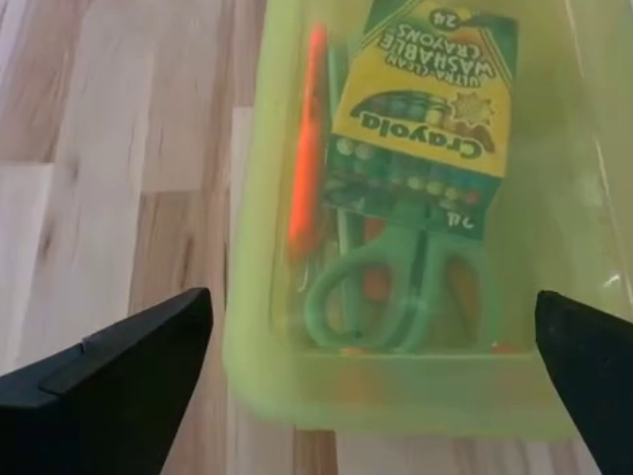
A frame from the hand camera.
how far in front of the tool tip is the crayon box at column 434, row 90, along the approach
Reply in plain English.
The forward offset of the crayon box at column 434, row 90 from the gripper's fingertips along the tool axis is 98 mm.
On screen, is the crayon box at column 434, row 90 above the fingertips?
Yes.
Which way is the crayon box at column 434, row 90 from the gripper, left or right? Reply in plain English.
Relative to the gripper, the crayon box at column 434, row 90 is on the right.
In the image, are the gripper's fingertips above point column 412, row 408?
Yes.
